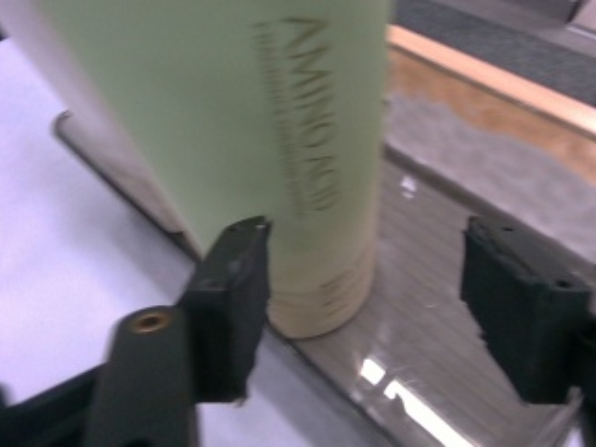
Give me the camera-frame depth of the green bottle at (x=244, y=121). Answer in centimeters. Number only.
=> 9.8
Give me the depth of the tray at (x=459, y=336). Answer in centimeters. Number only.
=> 19.8
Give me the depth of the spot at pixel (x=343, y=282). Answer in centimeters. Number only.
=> 17.1
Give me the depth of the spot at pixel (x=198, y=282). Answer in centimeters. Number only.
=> 7.4
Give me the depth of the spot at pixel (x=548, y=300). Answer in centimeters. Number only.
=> 6.6
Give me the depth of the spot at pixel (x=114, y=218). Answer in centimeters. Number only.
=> 26.9
